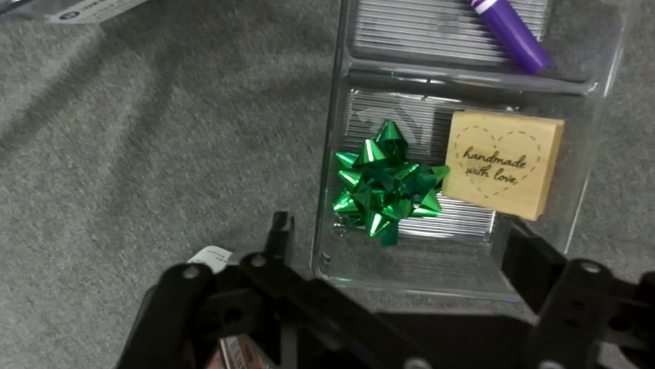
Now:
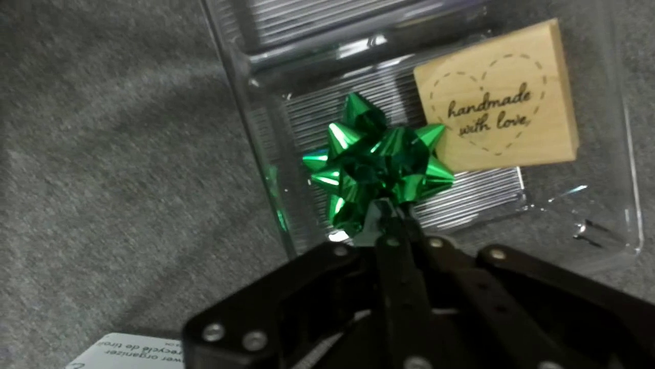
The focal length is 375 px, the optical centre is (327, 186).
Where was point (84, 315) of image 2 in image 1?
[190, 227]
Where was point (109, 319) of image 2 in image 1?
[210, 234]
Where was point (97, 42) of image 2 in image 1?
[267, 22]
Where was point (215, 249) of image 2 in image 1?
[305, 202]
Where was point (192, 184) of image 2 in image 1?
[303, 148]
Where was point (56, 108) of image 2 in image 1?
[220, 63]
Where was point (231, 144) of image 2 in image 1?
[343, 126]
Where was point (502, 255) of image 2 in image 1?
on the gripper
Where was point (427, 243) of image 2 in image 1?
on the gripper
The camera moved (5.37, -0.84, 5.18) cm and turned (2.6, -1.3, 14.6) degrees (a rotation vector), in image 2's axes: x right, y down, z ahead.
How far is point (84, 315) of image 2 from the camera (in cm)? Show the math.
Same point in image 1: (190, 227)
Lens distortion: small
With the camera's turn undone = (190, 227) rotated by (-2.6, 1.3, -14.6) degrees = (215, 276)
Disparity in x = 215 − 84 = 131 px
Pixels from centre = 215 − 327 = -112 px
Depth = (focal length × move right − pixels from centre × move ahead) ÷ disparity = (375 × 5.37 − (-112) × 5.18) ÷ 131 = (2013.75 − (-580.16)) ÷ 131 = 2593.91 ÷ 131 = 19.8 cm
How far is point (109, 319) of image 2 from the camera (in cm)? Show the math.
Same point in image 1: (210, 234)
Lens distortion: small
With the camera's turn undone = (210, 234) rotated by (-2.6, 1.3, -14.6) degrees = (236, 278)
Disparity in x = 236 − 109 = 127 px
Pixels from centre = 236 − 327 = -91 px
Depth = (focal length × move right − pixels from centre × move ahead) ÷ disparity = (375 × 5.37 − (-91) × 5.18) ÷ 127 = (2013.75 − (-471.38)) ÷ 127 = 2485.13 ÷ 127 = 19.6 cm
